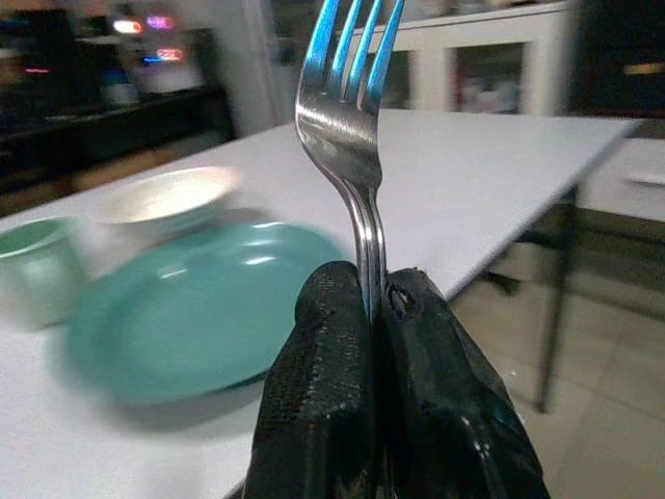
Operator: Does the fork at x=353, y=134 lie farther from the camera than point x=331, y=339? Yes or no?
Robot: yes
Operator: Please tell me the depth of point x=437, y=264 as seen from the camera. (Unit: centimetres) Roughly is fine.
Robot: about 38 centimetres
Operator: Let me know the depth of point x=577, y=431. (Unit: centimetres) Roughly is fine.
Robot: about 87 centimetres
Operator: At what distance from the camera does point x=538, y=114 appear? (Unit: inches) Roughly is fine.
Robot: about 40 inches
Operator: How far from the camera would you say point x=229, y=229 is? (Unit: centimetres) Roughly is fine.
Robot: about 42 centimetres
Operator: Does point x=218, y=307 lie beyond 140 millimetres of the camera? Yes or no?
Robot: yes
